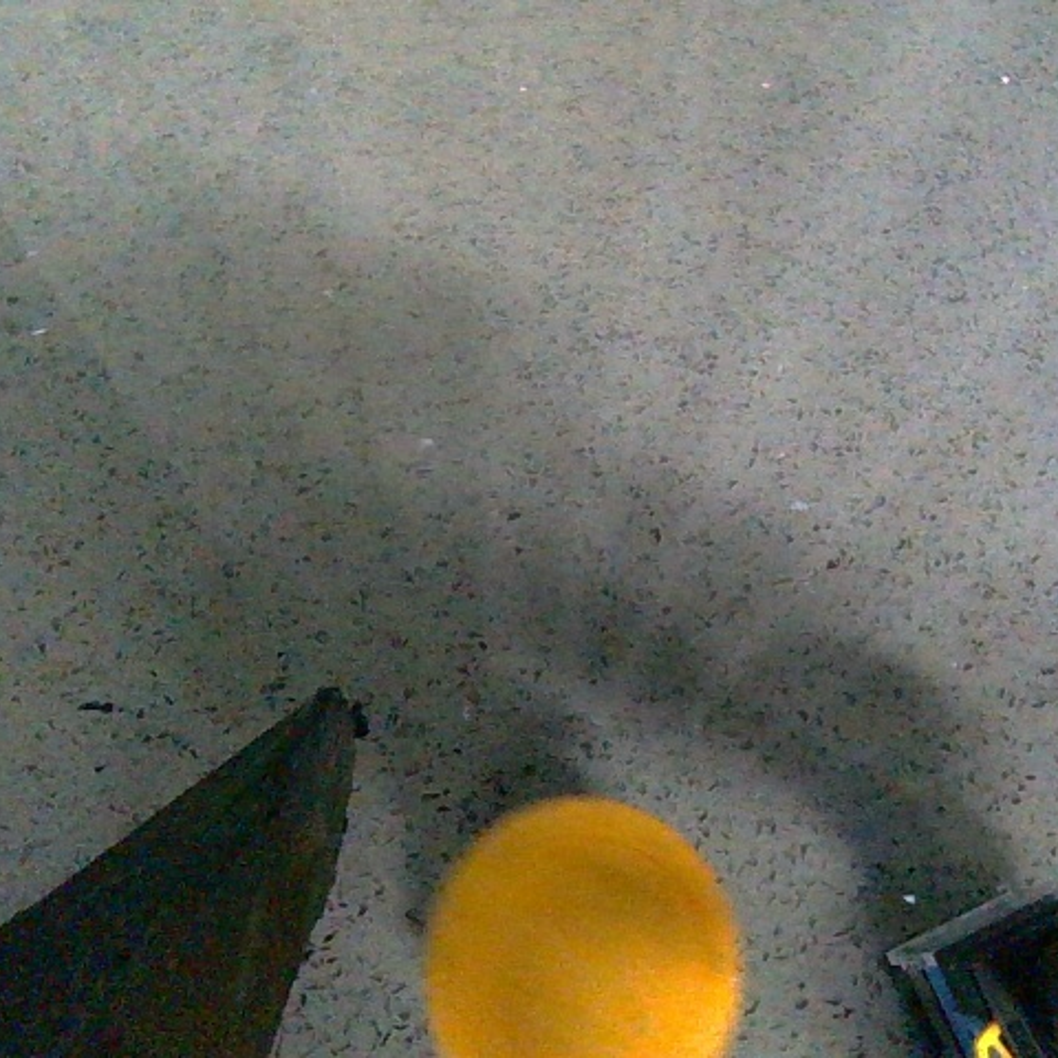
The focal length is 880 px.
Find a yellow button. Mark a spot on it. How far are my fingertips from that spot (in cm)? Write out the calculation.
Where the fingertips would meet: at (700, 727), depth ~ 10.2 cm
Yellow button: at (583, 926), depth ~ 10.1 cm
Forward = object depth - fingertip depth = 10.1 - 10.2 = -0.1 cm
Right of the fingertips ~ -1.3 cm
Down from the fingertips ~ 2.3 cm
Total distance = sqrt(forward**2 + right**2 + down**2) = sqrt((-0.1)**2 + (-1.3)**2 + 2.3**2) = 2.6 cm
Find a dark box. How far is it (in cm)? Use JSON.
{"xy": [1012, 981], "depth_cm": 14.0}
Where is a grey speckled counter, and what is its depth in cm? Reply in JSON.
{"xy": [801, 263], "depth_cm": 26.1}
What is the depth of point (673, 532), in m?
0.212
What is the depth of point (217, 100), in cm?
27.0
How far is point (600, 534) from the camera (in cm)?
21.0
